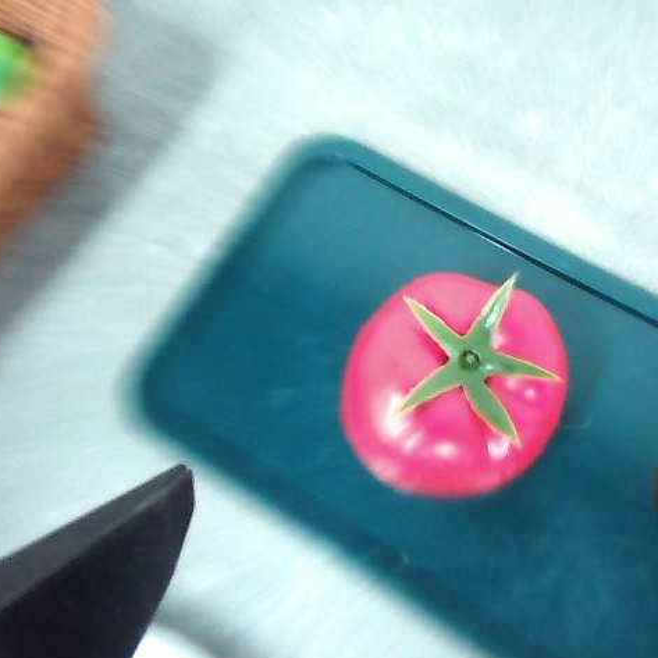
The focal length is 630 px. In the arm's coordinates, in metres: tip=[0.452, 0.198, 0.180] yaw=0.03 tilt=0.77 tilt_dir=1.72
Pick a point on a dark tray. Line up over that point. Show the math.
Dark tray: pixel (276, 349)
Going straight down, the gripper lands at: (462, 539)
Error right in the image ≈ -0.081 m
Error up in the image ≈ 0.079 m
Image right, in the arm's axes = (cos(yaw), sin(yaw)) = (cos(0.03), sin(0.03)) = (1.000, 0.030)
Image up, in the arm's axes = (-sin(yaw), cos(yaw)) = (-0.030, 1.000)
Move = error right × image right + error up × image up = -0.081 × (1.000, 0.030) + 0.079 × (-0.030, 1.000) = (-0.083, 0.077) m
Target = tip + move = (0.452, 0.198) + (-0.083, 0.077) = (0.369, 0.275) m
Distance to move = √((-0.083)² + 0.077²) = 0.113 m
Already lined up (within 0.02 m)? 0.113 ≥ 0.02, so no
